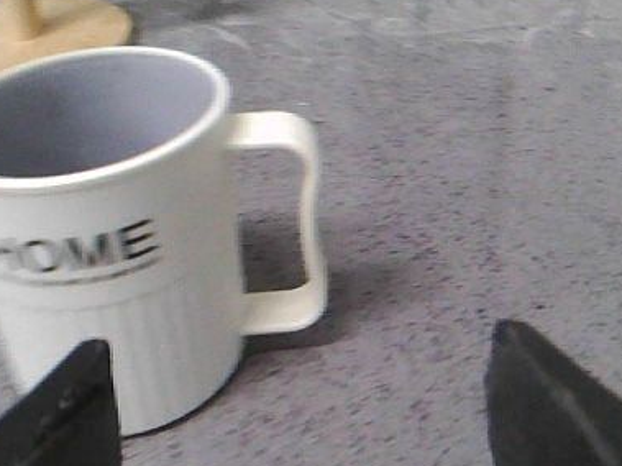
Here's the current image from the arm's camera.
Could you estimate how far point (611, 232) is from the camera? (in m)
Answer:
Roughly 0.322 metres
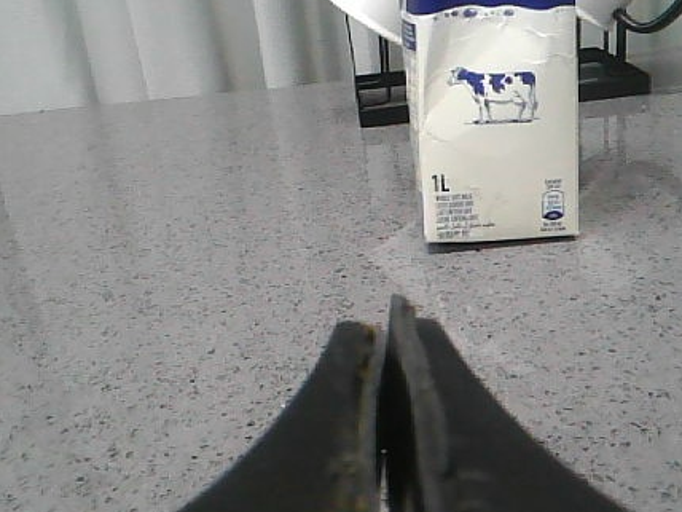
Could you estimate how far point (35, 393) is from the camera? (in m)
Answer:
Roughly 0.311 metres
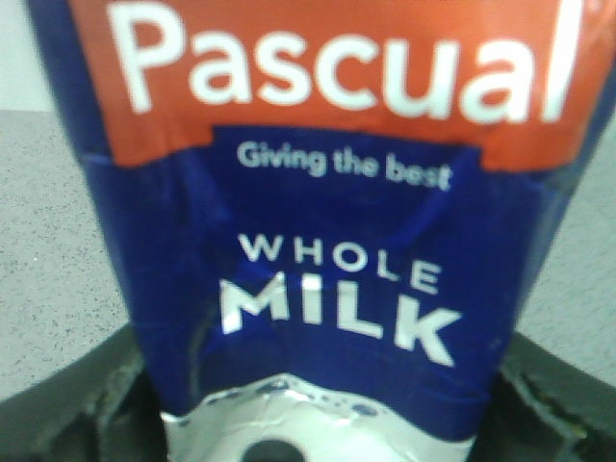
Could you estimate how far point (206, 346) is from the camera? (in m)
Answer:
Roughly 0.083 metres
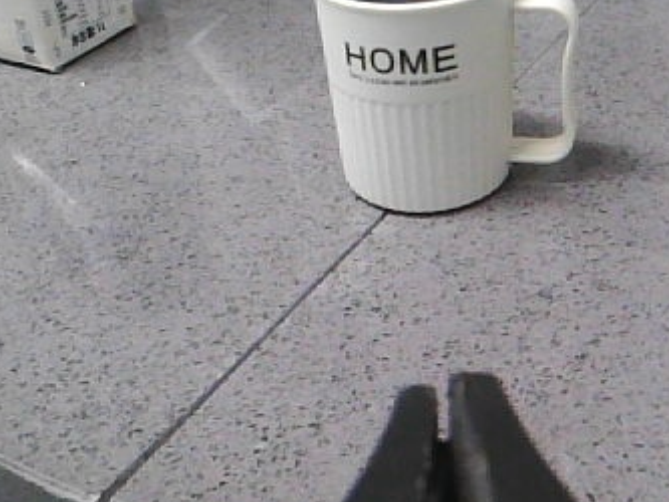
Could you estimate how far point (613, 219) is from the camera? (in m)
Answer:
Roughly 0.398 metres
